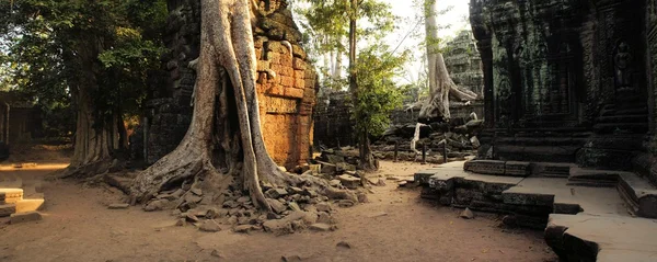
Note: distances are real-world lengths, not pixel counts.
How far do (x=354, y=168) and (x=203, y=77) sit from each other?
4.59 meters

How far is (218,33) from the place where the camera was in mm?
6379

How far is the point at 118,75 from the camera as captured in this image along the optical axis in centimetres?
979

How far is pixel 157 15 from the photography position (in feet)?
33.6

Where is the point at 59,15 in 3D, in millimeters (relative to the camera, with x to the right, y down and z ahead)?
(-6019, -2574, 7949)

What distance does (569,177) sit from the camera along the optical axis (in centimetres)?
435

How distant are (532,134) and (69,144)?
18781 millimetres

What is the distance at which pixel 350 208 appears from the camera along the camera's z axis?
5469 millimetres

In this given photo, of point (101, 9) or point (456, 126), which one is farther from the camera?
point (456, 126)

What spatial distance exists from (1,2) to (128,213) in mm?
6629

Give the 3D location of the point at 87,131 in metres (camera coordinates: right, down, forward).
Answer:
(-6.72, 0.00, 9.88)

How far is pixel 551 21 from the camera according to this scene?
5434mm

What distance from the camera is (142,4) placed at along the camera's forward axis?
9.73 metres

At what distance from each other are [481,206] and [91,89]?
998 centimetres

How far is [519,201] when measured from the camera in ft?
13.1

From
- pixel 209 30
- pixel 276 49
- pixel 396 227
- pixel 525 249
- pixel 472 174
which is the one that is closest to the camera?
pixel 525 249

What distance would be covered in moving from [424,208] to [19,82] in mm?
11292

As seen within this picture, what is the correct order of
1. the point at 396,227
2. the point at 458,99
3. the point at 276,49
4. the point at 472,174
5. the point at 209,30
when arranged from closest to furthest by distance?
the point at 396,227 → the point at 472,174 → the point at 209,30 → the point at 276,49 → the point at 458,99

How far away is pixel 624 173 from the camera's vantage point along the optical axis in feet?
13.0

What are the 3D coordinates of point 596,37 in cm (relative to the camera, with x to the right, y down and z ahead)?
(376, -131, 498)

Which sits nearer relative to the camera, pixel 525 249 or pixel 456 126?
pixel 525 249

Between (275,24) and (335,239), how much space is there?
18.0ft

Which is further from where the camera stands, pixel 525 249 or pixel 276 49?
pixel 276 49
